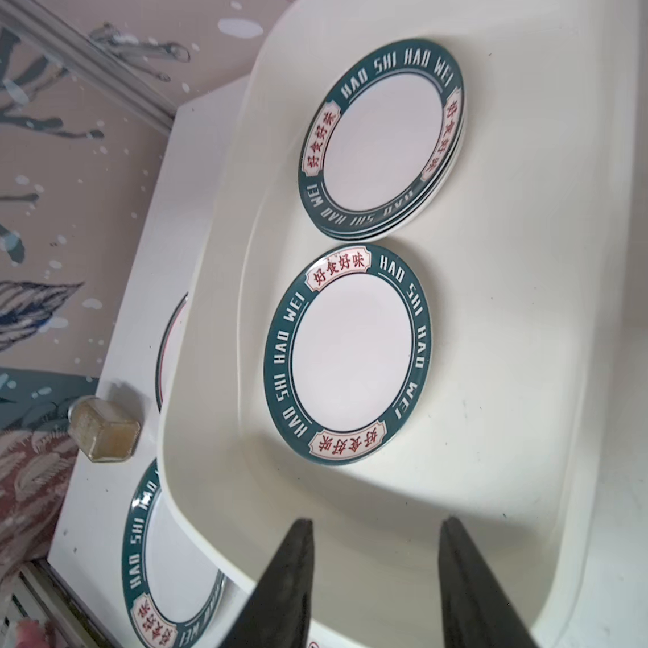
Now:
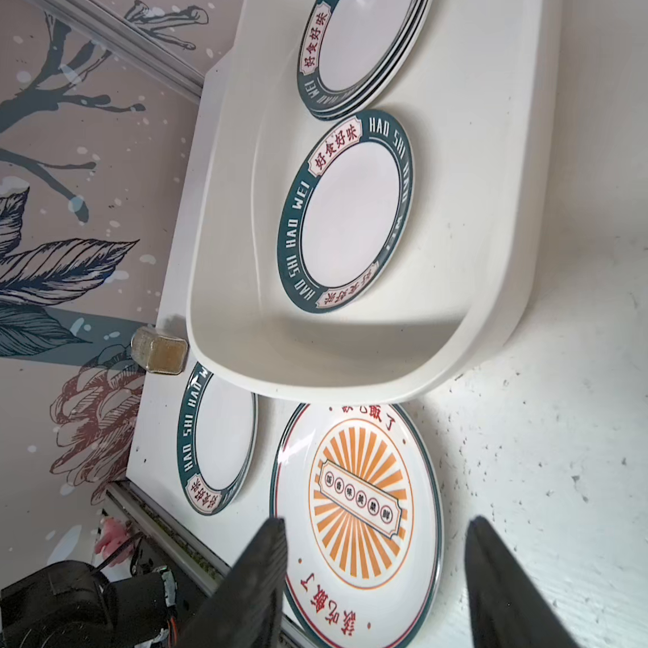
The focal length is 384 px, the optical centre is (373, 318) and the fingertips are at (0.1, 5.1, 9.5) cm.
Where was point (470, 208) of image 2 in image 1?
[490, 395]
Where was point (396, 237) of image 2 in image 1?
[410, 406]
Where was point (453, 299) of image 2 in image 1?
[469, 488]
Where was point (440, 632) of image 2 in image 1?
out of view
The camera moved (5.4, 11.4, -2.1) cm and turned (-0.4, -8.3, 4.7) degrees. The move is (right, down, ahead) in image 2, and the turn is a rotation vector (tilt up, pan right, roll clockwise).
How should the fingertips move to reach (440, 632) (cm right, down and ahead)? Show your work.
Match in image 1: out of view, so can't triangulate
Depth ~ 23.9 cm
Right of the camera ~ 4.1 cm
Down from the camera ~ 18.3 cm
From the fingertips = (right, down, depth) - fingertips = (4.1, 18.3, 23.9) - (0.1, 5.1, 9.5) = (4.0, 13.2, 14.4) cm
Would closing now pinch that exact spot? no
